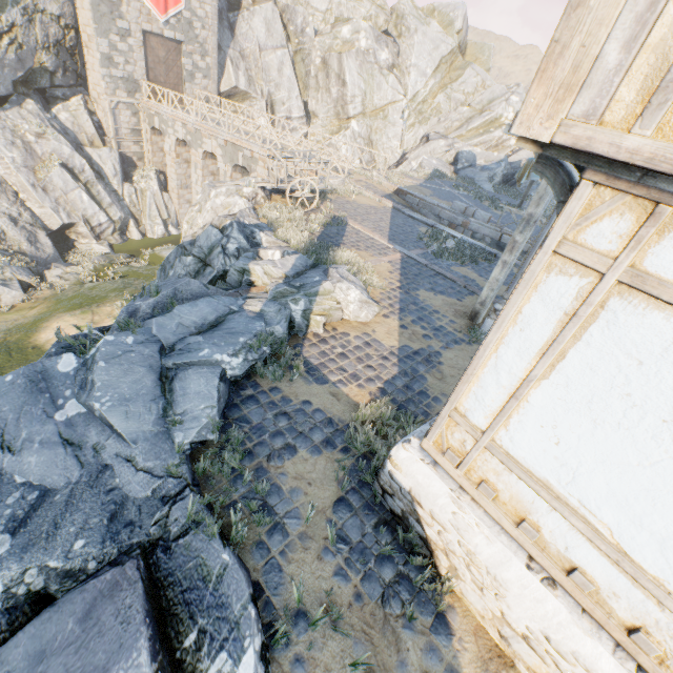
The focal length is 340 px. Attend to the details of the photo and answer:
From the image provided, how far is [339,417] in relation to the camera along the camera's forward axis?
204 inches

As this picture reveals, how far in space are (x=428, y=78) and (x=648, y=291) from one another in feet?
129

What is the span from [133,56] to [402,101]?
73.3ft

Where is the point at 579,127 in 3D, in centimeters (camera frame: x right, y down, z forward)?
(140, -120, 193)

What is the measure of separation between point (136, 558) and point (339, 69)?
39218 millimetres

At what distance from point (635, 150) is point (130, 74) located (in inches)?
1235

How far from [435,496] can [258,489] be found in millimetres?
2009

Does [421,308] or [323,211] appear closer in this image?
[421,308]

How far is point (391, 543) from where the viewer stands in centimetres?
389

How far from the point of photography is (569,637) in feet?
9.02

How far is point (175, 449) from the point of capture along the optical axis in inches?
160

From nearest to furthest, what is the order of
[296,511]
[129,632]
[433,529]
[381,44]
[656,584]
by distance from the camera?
[129,632] < [656,584] < [433,529] < [296,511] < [381,44]

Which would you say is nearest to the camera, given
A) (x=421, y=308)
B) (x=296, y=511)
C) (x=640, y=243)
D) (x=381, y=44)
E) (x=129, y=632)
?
(x=640, y=243)

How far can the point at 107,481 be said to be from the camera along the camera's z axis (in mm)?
3543

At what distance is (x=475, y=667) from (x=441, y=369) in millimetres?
4376

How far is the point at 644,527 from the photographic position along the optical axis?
2.39 metres

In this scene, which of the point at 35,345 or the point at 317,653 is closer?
the point at 317,653

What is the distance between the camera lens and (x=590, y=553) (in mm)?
2719

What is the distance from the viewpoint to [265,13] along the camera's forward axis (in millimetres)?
28891

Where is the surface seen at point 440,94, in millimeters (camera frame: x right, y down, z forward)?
(10090, -23613, 32781)

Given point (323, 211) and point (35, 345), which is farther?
point (35, 345)

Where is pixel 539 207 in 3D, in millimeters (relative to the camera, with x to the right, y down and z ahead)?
(4112, -2603, 6801)

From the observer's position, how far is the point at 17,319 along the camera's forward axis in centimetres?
1625
